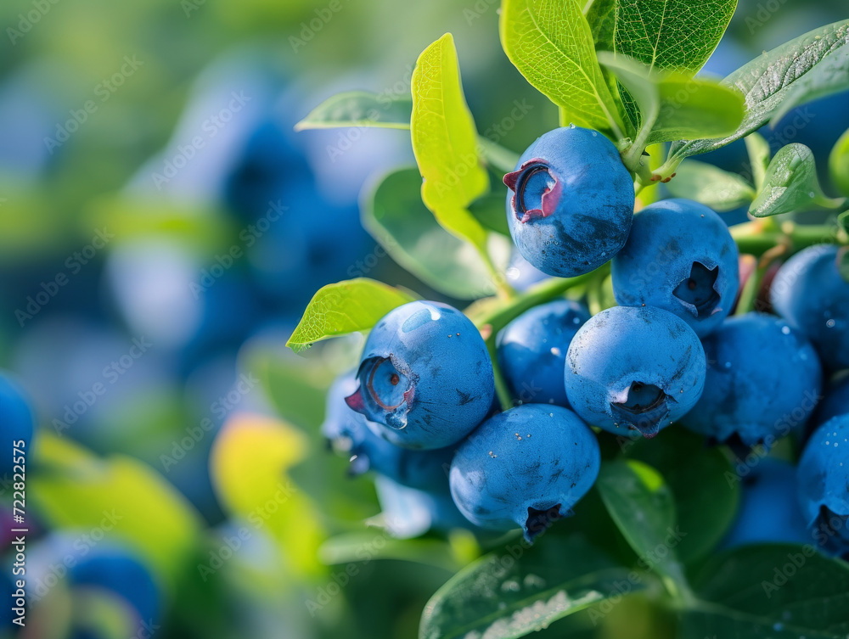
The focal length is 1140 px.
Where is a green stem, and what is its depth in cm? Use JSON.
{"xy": [533, 299], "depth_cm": 12.6}
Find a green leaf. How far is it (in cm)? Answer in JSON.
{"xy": [447, 143], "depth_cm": 12.3}
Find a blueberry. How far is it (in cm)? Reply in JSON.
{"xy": [569, 202], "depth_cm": 10.7}
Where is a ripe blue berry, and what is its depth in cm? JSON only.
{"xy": [525, 468], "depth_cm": 11.2}
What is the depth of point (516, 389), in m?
0.120
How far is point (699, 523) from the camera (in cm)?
13.4
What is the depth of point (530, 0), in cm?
10.6
